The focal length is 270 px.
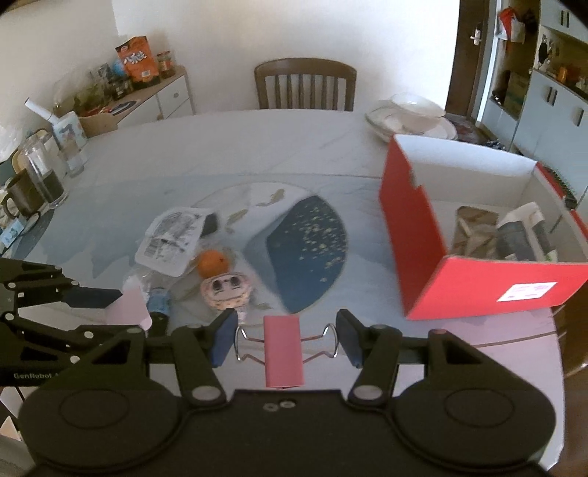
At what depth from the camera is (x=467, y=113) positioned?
7.705ft

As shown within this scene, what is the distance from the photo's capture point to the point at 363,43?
916mm

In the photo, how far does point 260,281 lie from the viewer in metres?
0.310

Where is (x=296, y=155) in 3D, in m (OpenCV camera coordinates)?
(0.016, -0.173, 0.479)

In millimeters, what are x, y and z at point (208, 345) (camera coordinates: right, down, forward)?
(-30, 36, 95)

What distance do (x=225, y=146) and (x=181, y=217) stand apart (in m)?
0.268

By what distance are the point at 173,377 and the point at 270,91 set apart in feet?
4.056

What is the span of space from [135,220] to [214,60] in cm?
106.7

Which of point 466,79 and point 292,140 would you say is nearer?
point 292,140

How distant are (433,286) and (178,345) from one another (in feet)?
0.680

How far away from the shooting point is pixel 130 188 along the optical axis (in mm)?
458

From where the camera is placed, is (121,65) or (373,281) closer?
(373,281)

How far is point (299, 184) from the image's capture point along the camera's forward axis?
0.422 m

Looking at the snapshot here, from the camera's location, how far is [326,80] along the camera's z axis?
103.4 cm

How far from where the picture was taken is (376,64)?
984 mm

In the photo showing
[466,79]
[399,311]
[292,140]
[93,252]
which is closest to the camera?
[399,311]

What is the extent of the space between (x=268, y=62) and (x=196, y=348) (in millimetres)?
1250

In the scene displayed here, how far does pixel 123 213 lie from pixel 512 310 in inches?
23.61

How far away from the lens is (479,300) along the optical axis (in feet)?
0.740

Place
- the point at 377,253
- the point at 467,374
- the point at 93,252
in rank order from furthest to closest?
1. the point at 93,252
2. the point at 377,253
3. the point at 467,374

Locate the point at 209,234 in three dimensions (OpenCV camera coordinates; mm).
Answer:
(-107, -22, 363)

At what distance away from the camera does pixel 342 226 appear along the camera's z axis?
35.8 centimetres

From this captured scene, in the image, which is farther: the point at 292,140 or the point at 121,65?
the point at 121,65
